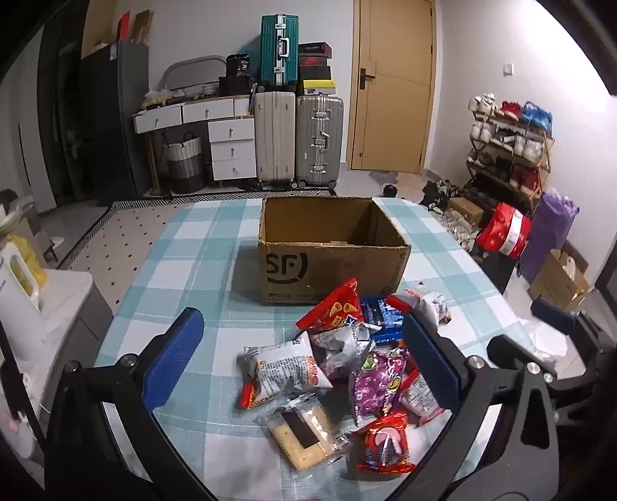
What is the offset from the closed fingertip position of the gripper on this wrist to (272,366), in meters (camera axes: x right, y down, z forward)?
(-0.030, 0.089, 0.082)

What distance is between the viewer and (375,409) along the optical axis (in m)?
0.191

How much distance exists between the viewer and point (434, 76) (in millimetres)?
1761

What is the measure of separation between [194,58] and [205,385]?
7.430ft

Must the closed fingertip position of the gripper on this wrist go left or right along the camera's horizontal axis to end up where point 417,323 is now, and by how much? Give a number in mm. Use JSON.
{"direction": "right", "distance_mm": 52}

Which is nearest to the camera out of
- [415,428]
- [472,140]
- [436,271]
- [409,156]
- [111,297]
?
[415,428]

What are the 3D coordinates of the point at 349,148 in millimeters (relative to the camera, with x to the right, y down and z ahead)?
(461, -928, 2194)

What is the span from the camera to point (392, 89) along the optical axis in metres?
1.862

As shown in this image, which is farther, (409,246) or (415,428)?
(409,246)

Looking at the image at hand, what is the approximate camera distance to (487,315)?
307 mm

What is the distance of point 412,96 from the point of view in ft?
6.262

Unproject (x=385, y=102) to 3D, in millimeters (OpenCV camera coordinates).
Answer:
(819, -1379, 1943)

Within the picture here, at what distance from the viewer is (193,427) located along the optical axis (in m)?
0.176

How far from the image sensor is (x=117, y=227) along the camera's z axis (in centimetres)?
132.1

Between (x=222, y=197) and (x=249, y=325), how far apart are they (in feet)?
5.084

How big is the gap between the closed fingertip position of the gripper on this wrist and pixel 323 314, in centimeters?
15.3

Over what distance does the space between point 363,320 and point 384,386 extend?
0.105m

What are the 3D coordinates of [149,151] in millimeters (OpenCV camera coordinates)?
(-1267, -755, 1556)

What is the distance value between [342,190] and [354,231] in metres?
1.463

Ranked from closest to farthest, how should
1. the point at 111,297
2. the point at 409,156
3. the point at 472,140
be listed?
the point at 111,297 → the point at 472,140 → the point at 409,156

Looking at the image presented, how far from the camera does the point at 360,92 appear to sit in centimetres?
187.4

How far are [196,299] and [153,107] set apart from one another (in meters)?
1.789

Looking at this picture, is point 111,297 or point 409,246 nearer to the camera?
point 409,246

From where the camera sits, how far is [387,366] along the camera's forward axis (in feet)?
0.679

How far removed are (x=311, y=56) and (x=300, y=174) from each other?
3.216ft

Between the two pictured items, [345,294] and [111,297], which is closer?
[345,294]

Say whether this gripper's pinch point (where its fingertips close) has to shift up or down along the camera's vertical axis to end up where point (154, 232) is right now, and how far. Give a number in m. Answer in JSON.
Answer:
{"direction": "up", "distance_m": 0.096}
